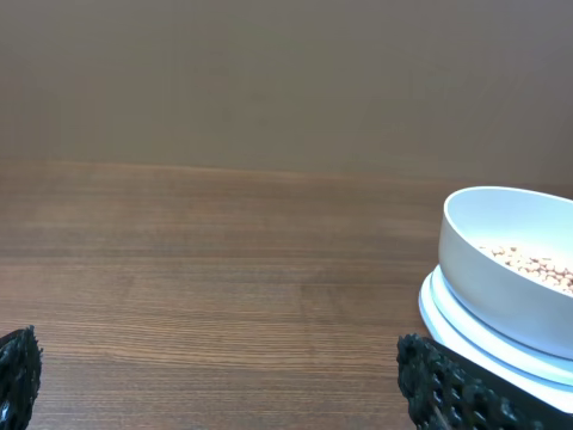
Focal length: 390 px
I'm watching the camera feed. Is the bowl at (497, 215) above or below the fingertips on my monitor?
Above.
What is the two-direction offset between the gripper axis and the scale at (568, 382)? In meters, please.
0.231 m right / 0.144 m down.
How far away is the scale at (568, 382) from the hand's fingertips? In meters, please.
~0.295 m.
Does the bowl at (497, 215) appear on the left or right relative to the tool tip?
Right.
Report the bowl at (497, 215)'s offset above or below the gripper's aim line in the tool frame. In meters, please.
0.087 m down.
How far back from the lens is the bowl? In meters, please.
~0.363 m.
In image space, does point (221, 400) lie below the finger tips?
Yes.
